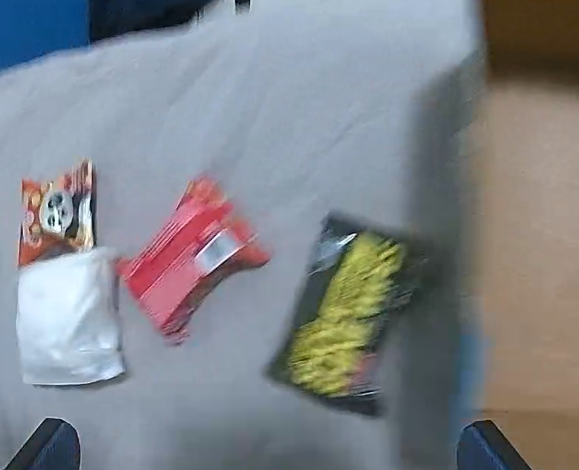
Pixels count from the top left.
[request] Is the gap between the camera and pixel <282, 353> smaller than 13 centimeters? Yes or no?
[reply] No
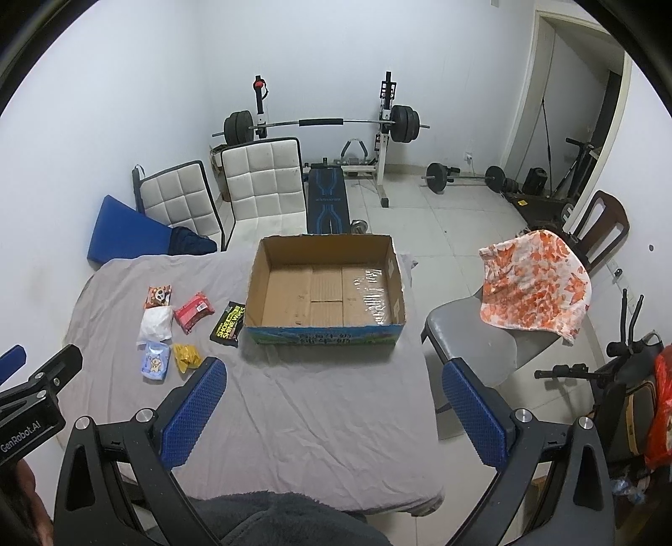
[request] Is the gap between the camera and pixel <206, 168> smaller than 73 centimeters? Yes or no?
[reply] No
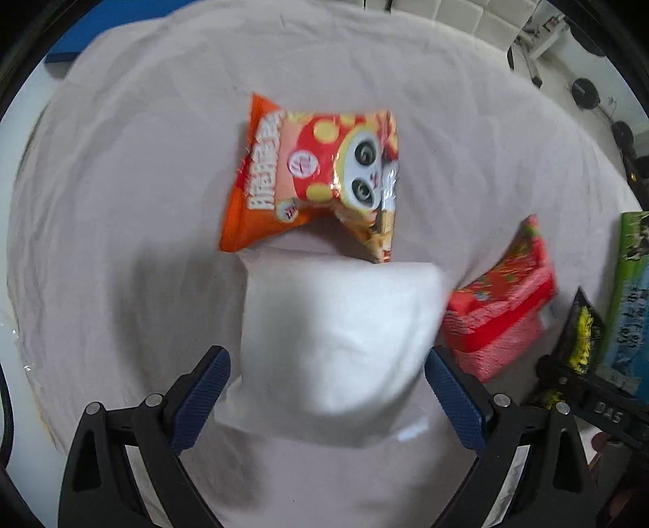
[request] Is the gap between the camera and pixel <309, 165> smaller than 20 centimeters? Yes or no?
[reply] Yes
